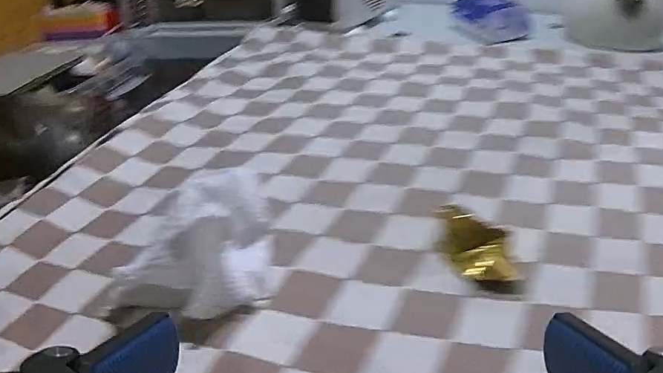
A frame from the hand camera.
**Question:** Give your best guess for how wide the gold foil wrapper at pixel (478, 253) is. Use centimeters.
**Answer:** 4.1 centimeters.

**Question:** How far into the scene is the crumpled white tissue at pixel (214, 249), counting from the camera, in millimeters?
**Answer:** 312 millimeters.

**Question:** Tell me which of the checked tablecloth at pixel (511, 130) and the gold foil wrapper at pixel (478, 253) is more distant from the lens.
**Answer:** The checked tablecloth.

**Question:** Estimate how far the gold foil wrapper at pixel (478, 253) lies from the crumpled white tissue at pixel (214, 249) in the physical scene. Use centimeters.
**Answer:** 17.0 centimeters.

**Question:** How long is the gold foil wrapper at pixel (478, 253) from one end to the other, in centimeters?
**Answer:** 6.3 centimeters.

